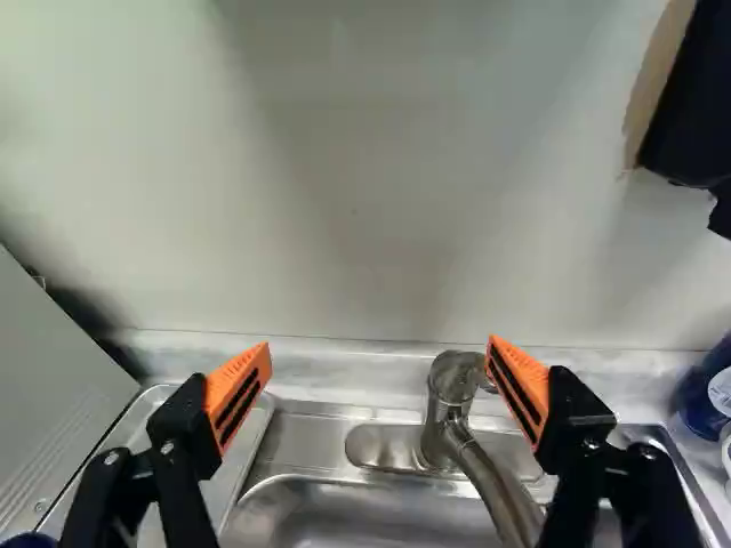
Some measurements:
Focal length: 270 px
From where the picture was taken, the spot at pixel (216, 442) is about 12 centimetres away.
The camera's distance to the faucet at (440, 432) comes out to 29 centimetres.
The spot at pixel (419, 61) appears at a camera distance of 20 centimetres.
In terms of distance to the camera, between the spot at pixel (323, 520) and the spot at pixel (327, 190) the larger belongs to the spot at pixel (323, 520).
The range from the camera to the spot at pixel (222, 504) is 33 centimetres.
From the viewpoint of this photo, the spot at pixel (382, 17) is 19 centimetres away.
